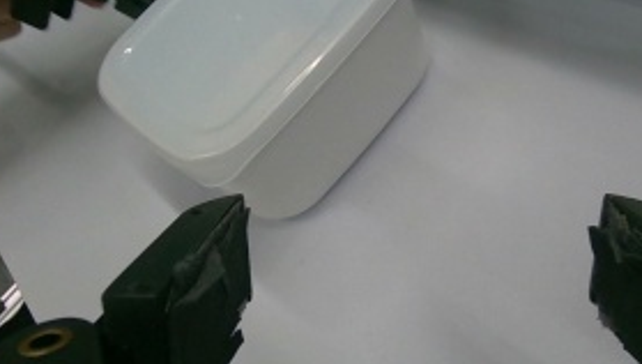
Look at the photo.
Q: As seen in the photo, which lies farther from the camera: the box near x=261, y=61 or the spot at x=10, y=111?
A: the spot at x=10, y=111
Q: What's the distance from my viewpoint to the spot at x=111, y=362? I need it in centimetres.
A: 7.0cm
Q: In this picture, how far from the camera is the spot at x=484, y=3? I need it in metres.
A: 0.248m
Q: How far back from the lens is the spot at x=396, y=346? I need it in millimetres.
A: 184mm
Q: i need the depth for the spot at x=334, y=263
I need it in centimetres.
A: 21.3cm
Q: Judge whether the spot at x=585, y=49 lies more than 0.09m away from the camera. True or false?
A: true
